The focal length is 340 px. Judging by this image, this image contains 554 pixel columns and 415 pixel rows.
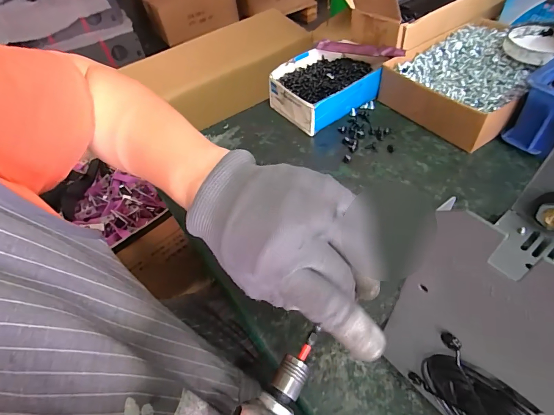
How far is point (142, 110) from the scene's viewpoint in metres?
0.271

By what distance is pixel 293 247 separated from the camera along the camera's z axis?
7.08 inches

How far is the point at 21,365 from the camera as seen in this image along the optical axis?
17.1 centimetres

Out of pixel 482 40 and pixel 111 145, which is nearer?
pixel 111 145

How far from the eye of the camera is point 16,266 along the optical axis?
0.631 feet

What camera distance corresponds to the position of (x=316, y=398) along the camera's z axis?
0.263 meters

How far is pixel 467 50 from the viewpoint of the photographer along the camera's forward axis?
0.484 meters

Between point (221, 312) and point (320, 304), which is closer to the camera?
point (320, 304)

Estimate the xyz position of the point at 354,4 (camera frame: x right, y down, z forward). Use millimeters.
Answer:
(112, -295, 489)

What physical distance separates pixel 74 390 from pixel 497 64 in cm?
58.2

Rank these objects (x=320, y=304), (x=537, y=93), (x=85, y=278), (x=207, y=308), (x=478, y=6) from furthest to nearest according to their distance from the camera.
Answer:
(x=478, y=6)
(x=207, y=308)
(x=537, y=93)
(x=85, y=278)
(x=320, y=304)

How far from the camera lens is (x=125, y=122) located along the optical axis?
261 millimetres

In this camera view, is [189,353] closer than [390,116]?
Yes

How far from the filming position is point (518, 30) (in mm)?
465

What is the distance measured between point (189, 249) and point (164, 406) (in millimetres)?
385

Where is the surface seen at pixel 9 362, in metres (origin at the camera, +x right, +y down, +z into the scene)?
(-0.132, 0.077, 0.167)

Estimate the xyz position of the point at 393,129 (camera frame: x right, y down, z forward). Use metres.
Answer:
(0.157, -0.105, 0.455)

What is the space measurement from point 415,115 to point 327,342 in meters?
0.324

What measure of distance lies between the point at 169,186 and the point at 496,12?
0.576 meters

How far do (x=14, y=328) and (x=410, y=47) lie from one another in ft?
1.697

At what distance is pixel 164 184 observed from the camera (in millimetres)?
252

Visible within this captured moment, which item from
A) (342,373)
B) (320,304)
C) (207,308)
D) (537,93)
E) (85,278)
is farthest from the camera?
(207,308)

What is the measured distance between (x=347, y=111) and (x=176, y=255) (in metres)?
0.378
